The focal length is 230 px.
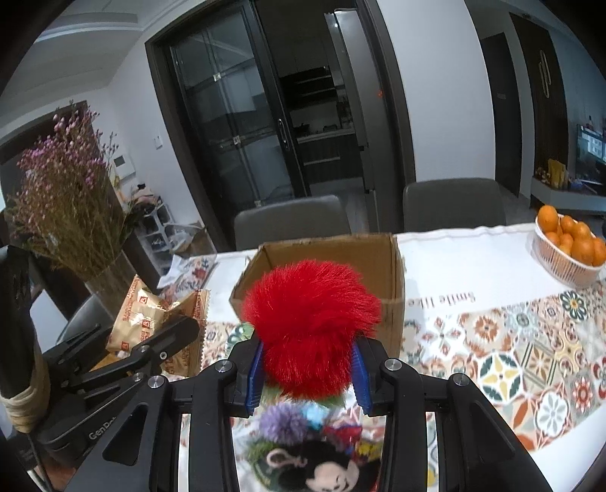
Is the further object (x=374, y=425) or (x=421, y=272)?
(x=421, y=272)

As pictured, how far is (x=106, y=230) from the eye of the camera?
1.027 ft

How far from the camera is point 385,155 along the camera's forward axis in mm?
1414

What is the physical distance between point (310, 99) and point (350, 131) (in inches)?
32.71

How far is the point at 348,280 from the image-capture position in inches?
4.41

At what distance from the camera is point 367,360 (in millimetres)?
81

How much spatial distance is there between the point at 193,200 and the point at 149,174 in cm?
51.1

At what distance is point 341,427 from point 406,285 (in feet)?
1.030

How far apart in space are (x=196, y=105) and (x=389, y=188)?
60.55 inches

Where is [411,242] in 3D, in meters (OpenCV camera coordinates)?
(0.275, -0.048, 0.569)

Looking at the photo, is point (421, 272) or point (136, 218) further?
point (136, 218)

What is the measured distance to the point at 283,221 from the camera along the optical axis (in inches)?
27.90

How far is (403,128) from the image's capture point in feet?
3.566

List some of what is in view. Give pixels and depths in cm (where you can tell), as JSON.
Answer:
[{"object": "box", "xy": [379, 257], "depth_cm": 37.7}, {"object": "packet", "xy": [152, 321], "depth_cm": 12.6}, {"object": "purple pompom", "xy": [284, 420], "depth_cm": 22.6}, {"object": "mouse plush", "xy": [325, 469]}]

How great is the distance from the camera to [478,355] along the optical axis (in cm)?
28.0

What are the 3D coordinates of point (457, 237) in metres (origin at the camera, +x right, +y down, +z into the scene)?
(0.407, -0.063, 0.535)

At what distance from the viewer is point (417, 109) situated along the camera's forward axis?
3.267 ft

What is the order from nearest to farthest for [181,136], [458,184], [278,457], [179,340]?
[179,340]
[278,457]
[458,184]
[181,136]
